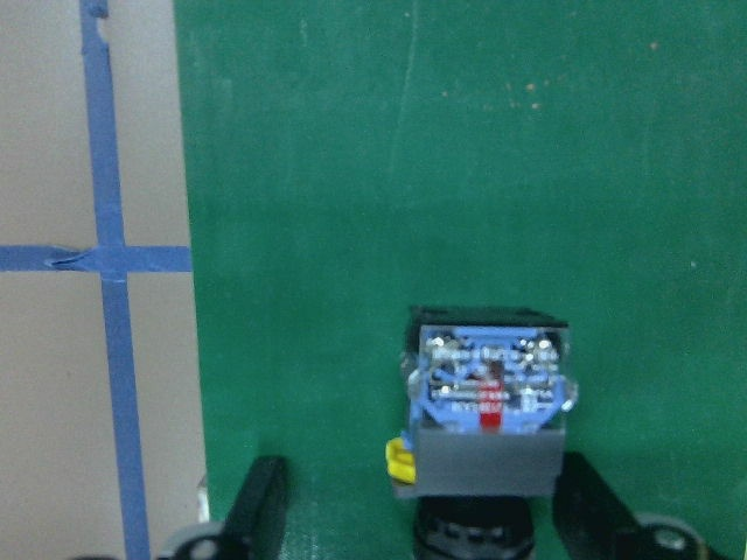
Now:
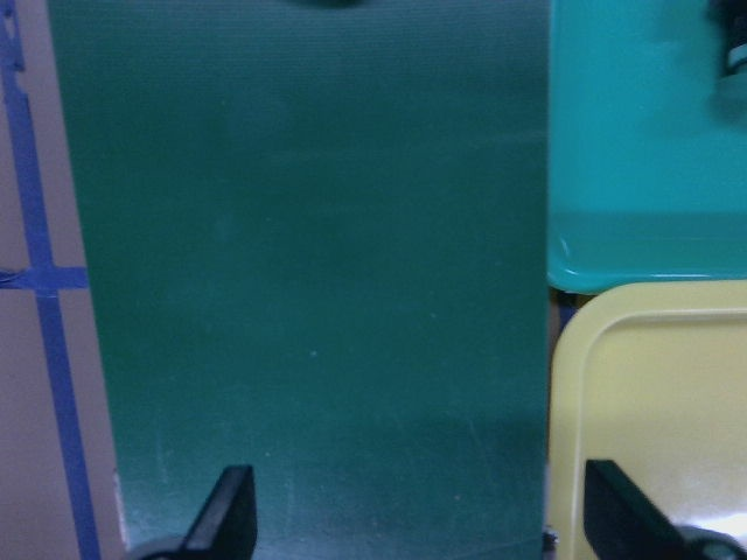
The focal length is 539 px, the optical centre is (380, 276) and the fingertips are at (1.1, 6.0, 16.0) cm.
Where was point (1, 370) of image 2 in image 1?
[58, 365]
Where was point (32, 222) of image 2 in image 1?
[103, 193]
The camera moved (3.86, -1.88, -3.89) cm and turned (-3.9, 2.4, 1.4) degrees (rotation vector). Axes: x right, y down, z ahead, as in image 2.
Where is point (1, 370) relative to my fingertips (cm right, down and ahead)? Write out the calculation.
Same point in image 1: (58, 365)
Lens distortion: small
With the camera's turn undone = (58, 365) rotated by (3.9, -2.4, -1.4) degrees = (32, 338)
Shift in y = 338 - 370 = -32 px
Pixels from centre = 338 - 276 = 62 px
Depth = (focal length * move down - pixels from centre * move ahead) / shift = (539 * (-1.88) - 62 * (-3.89)) / (-32) = (-1013.32 - (-241.18)) / (-32) = -772.14 / (-32) = 24.1 cm
Right of the camera = (x - centre x) * depth / focal length = (1 - 380) * 24.1 / 539 = -16.9 cm
Down from the camera = (y - centre y) * depth / focal length = (370 - 276) * 24.1 / 539 = 4.2 cm
From the fingertips = (right, down, depth) - fingertips = (-16.9, 4.2, 24.1) - (1.1, 6.0, 16.0) = (-18.0, -1.8, 8.1) cm
Would closing now pinch that exact spot? no
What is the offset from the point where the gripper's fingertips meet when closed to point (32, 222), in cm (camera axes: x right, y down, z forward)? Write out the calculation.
Same point in image 1: (103, 193)
Lens distortion: small
With the camera's turn undone = (103, 193) rotated by (3.9, -2.4, -1.4) degrees = (68, 160)
Shift in y = 160 - 222 = -62 px
Pixels from centre = 160 - 276 = -116 px
Depth = (focal length * move down - pixels from centre * move ahead) / shift = (539 * (-1.88) - (-116) * (-3.89)) / (-62) = (-1013.32 - 451.24) / (-62) = -1464.56 / (-62) = 23.6 cm
Right of the camera = (x - centre x) * depth / focal length = (32 - 380) * 23.6 / 539 = -15.2 cm
Down from the camera = (y - centre y) * depth / focal length = (222 - 276) * 23.6 / 539 = -2.4 cm
From the fingertips = (right, down, depth) - fingertips = (-15.2, -2.4, 23.6) - (1.1, 6.0, 16.0) = (-16.3, -8.4, 7.6) cm
Would closing now pinch that exact spot? no
